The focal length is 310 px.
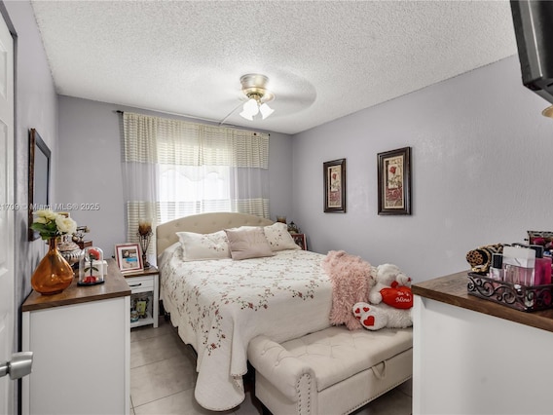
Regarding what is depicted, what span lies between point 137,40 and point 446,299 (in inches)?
95.1

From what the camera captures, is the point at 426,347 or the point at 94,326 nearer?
the point at 426,347

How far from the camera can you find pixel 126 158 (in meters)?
3.53

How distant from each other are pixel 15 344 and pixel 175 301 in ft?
4.89

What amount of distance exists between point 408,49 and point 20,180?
99.8 inches

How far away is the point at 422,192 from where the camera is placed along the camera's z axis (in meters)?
2.97

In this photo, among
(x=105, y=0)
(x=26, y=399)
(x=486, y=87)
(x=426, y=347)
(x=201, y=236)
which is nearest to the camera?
(x=426, y=347)

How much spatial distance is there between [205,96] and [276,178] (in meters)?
1.78

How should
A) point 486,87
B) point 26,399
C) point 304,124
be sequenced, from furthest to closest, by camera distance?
point 304,124, point 486,87, point 26,399

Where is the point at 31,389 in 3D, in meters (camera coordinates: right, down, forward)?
(-1.13, 0.84, 1.45)

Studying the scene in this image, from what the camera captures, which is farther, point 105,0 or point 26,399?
point 105,0

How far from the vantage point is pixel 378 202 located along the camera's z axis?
11.1 feet

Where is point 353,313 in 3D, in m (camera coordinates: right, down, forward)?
(0.57, 0.78, 2.22)

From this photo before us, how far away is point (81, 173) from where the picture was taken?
3.32 metres

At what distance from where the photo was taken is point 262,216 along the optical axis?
4.45 m

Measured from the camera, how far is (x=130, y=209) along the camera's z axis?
11.6 ft

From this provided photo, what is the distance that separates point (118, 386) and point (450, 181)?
9.47 feet

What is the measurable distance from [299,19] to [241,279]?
1.91 metres

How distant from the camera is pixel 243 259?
3330 millimetres

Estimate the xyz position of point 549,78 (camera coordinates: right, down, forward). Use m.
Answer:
(0.31, -0.15, 0.34)

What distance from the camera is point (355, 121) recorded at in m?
3.70

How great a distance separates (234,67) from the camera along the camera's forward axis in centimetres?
253

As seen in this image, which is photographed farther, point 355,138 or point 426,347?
point 355,138
